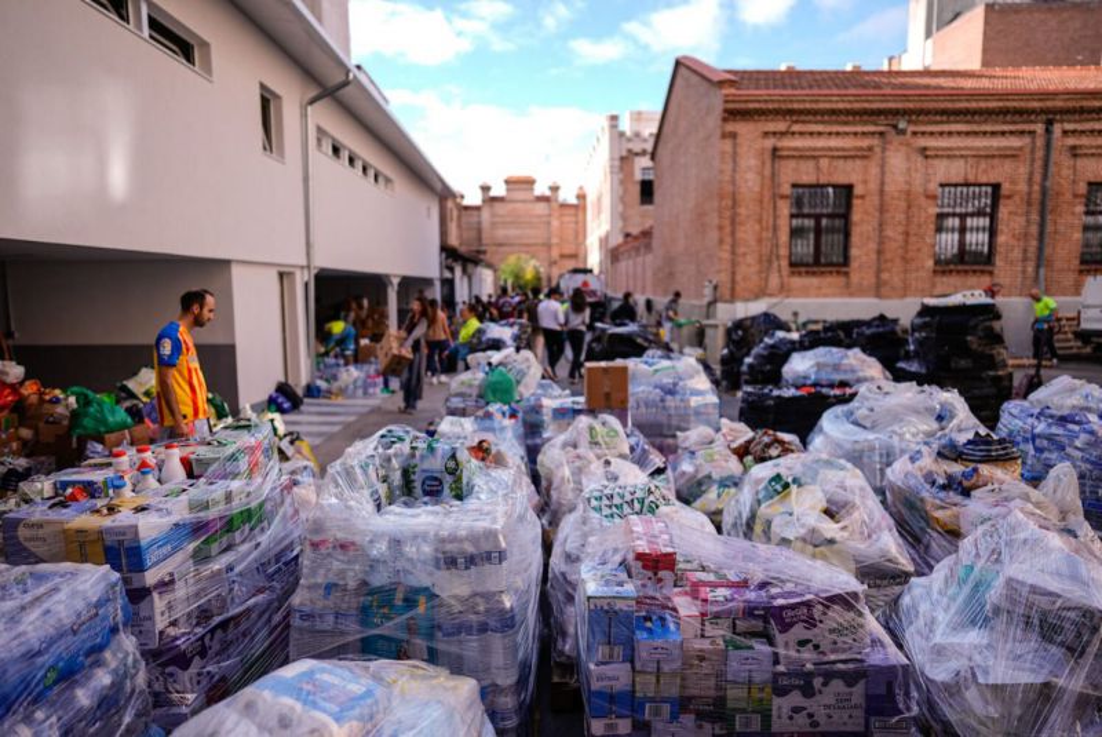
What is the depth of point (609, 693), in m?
2.516
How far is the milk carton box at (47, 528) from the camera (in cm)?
257.0
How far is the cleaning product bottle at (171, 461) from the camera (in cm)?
326.2
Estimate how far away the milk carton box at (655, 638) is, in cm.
247.5
